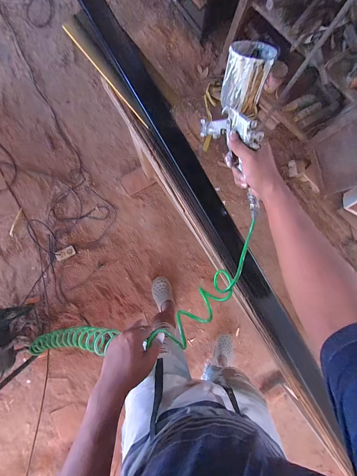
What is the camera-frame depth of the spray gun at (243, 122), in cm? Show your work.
Edge pixels: (274, 47), (252, 219)
True size across the view: about 35.5 cm
Apparent size = sqrt((274 - 252)^2 + (219 - 47)^2) = 173 px
Focal length: about 200 px
Distance from the camera = focal length * true size / apparent size = 200 * 35.5 / 173 = 41.0 cm
